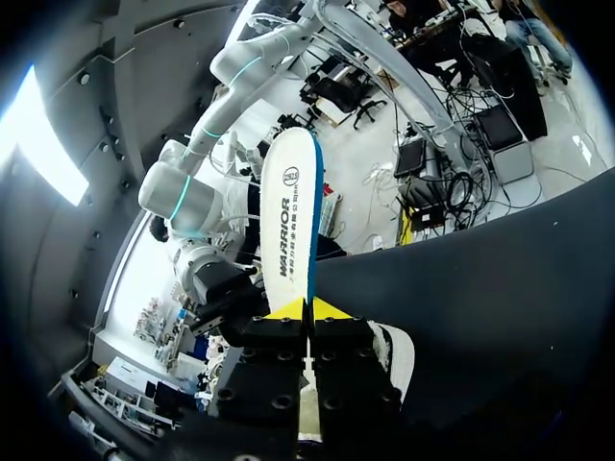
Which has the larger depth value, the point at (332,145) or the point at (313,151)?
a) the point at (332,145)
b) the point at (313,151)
a
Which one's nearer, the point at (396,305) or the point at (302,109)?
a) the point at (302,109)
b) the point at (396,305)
b
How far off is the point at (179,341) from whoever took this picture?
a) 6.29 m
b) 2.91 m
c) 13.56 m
b
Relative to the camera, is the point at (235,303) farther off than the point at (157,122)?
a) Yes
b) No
b
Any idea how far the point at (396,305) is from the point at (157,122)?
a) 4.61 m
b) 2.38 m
a
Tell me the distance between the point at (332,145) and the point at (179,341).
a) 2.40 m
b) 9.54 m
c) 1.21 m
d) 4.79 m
d
